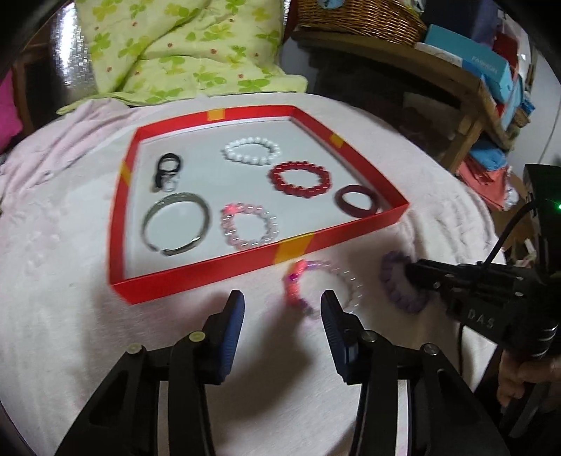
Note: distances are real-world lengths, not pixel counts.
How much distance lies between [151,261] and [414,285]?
0.720 feet

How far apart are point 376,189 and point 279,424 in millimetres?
243

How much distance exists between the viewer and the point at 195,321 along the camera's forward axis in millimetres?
127

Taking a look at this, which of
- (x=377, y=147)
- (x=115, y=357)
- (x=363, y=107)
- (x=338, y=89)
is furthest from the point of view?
(x=338, y=89)

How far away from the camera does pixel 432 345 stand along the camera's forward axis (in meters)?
0.062

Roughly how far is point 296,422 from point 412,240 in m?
0.201

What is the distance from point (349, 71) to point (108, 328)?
1.269 meters

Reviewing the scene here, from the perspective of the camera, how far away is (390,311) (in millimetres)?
146

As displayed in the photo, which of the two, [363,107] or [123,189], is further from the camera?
[363,107]

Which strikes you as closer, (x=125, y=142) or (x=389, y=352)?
(x=389, y=352)

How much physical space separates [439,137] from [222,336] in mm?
864

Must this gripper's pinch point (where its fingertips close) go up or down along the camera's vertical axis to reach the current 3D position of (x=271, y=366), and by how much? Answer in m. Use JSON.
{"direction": "down", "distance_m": 0.042}

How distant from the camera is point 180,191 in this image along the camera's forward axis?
0.193m

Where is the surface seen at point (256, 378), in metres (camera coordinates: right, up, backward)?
(-0.014, -0.083, -0.110)

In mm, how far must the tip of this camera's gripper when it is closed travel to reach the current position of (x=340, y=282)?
53

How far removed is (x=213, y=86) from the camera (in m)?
0.490

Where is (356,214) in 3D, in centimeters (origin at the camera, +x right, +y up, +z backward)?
(7.4, 2.6, -20.1)

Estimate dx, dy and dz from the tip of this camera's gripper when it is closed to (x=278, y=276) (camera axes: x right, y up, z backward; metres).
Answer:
(-0.001, 0.009, -0.023)

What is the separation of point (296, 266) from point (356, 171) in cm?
16.6

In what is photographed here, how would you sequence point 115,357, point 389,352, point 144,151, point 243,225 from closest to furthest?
1. point 389,352
2. point 115,357
3. point 243,225
4. point 144,151

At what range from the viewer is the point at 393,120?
0.690 metres

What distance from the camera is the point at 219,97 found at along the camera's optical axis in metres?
0.439

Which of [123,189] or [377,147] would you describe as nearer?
[123,189]

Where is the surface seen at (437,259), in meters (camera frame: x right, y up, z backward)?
(0.168, -0.020, -0.186)

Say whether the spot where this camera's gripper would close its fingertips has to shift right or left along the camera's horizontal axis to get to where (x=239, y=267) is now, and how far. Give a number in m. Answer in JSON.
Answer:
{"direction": "left", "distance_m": 0.027}

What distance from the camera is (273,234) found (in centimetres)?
17.2

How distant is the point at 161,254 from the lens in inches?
5.80
